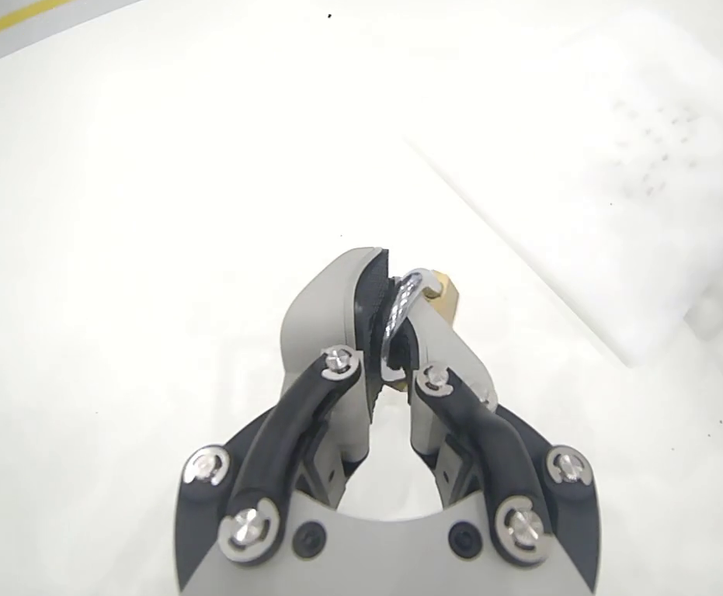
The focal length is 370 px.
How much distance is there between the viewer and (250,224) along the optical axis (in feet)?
0.703

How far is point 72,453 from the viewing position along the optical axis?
0.175 m

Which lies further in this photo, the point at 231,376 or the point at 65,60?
the point at 65,60

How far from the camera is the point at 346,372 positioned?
9.3 cm

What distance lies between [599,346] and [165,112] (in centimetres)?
30.1

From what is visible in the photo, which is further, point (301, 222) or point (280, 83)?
point (280, 83)

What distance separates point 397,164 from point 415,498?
18.7 cm

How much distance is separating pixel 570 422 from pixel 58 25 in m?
2.042

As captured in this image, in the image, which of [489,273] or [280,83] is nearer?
[489,273]

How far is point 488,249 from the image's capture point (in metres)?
0.213

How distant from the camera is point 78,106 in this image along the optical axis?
23.8 cm

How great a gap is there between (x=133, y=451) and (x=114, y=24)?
11.58 inches

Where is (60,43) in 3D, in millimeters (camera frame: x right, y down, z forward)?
(-214, -180, 256)

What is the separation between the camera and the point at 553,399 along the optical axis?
18.7cm

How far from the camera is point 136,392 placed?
0.184 meters

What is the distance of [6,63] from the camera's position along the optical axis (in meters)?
0.249

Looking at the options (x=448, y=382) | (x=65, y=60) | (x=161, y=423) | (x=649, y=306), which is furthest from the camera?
(x=65, y=60)

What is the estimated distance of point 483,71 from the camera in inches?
10.26

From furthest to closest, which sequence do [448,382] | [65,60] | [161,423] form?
[65,60]
[161,423]
[448,382]

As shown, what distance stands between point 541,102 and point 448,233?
0.136m

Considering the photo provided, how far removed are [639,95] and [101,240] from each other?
38.4 centimetres

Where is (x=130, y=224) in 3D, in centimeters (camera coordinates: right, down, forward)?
(-12.8, -4.1, 21.2)

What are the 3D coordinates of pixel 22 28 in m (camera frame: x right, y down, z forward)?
(-1.293, -1.018, 1.347)
